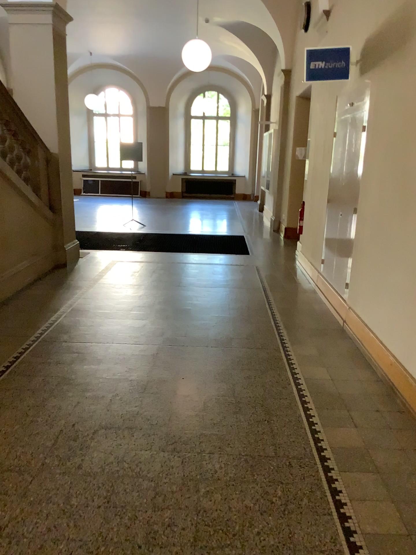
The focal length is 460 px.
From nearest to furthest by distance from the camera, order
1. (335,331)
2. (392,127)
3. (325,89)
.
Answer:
(392,127)
(335,331)
(325,89)

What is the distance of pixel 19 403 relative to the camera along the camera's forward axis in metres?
2.84

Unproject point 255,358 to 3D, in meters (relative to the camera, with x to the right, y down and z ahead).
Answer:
(0.38, 0.68, 3.64)

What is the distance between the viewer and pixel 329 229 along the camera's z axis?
4777 mm

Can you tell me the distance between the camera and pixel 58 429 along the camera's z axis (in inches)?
102

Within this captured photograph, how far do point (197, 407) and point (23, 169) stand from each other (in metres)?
3.41

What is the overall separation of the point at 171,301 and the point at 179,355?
1220 mm

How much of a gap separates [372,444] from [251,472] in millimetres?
736

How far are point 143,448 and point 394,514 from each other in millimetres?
1251

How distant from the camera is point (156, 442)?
2518 mm

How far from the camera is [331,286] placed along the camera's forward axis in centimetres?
464

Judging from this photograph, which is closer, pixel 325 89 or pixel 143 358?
pixel 143 358

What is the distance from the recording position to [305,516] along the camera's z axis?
203 cm

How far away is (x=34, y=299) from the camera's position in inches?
185

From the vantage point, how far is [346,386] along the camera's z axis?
320cm

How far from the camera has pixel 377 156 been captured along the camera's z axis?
3645 millimetres

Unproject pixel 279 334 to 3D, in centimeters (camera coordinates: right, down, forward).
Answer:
(65, 56, 411)

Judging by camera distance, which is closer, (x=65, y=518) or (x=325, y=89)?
(x=65, y=518)

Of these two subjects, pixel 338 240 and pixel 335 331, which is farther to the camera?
pixel 338 240

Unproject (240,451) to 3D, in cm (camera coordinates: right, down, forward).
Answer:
(18, 96, 246)

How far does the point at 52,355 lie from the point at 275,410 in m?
1.75

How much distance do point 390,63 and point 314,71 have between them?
1067 mm

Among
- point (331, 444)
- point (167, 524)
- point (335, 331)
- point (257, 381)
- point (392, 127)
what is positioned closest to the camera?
point (167, 524)
